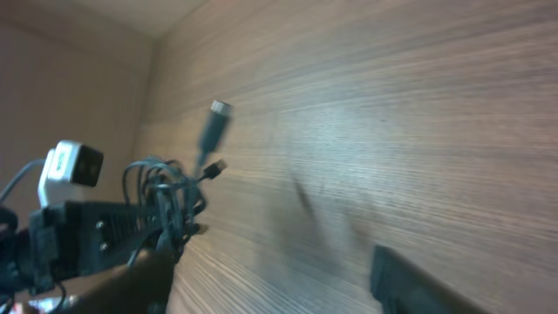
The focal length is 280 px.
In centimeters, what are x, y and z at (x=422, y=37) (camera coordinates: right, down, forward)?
(13.8, -11.2, 26.4)

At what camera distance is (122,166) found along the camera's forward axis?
2.700 feet

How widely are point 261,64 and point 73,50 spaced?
61.8 cm

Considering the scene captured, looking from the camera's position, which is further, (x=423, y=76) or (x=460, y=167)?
(x=423, y=76)

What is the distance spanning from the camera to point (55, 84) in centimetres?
72.3

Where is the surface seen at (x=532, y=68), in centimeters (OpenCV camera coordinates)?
(18.5, -6.3, 20.2)

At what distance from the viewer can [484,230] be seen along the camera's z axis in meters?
0.208

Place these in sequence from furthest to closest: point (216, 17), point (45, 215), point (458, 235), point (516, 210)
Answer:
1. point (216, 17)
2. point (45, 215)
3. point (458, 235)
4. point (516, 210)

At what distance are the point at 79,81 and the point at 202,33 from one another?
0.397 m

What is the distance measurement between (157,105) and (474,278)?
2.471ft

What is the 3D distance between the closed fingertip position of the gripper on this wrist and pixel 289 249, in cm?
25.8

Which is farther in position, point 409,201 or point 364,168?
point 364,168

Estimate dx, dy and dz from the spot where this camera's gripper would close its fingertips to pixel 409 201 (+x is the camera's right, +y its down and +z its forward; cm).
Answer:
(11.8, 0.5, 15.5)

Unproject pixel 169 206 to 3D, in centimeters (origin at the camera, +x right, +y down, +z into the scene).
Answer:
(-9.7, 4.5, 25.5)

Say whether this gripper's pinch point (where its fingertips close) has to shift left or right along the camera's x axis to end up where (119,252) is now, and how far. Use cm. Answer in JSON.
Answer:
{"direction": "left", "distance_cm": 14.3}

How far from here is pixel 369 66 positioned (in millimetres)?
301

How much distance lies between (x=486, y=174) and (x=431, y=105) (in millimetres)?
72

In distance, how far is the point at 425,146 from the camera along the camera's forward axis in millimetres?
247

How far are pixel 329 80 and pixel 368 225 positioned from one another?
0.565ft

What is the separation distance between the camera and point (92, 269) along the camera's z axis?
0.244 m

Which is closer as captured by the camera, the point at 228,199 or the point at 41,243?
the point at 41,243

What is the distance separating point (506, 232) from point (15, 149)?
3.033 ft

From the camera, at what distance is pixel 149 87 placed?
0.831 m

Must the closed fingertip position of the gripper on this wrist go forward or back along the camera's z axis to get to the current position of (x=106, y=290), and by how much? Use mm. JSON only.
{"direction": "back", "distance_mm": 33}

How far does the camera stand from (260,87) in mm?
435

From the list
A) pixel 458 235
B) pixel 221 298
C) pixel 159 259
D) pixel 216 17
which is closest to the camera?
pixel 159 259

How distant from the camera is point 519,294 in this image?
18.9 centimetres
